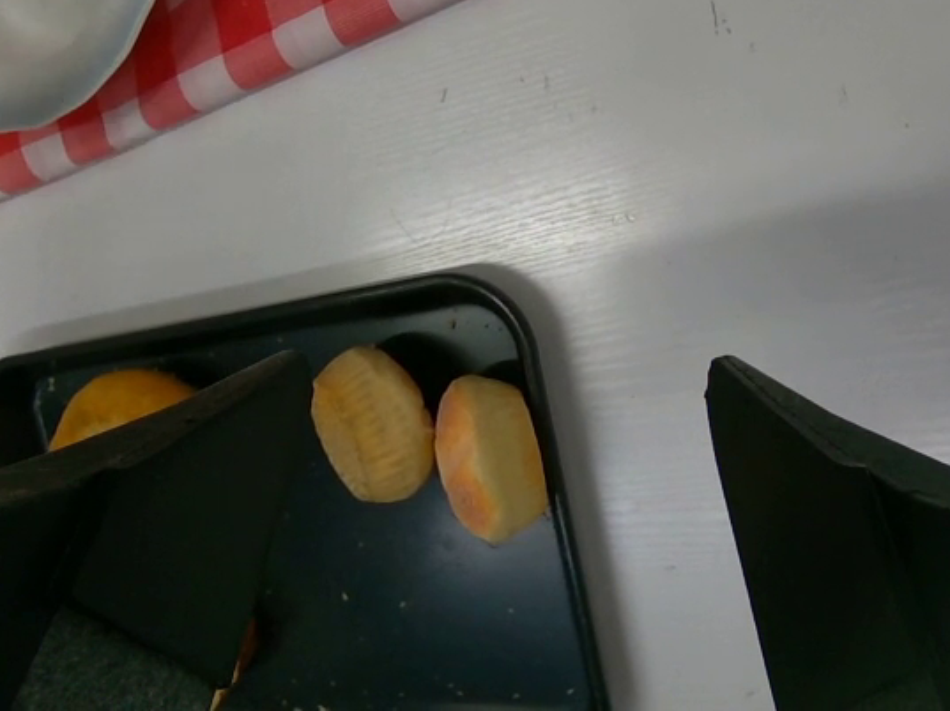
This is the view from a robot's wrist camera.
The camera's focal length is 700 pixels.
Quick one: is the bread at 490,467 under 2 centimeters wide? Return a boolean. false
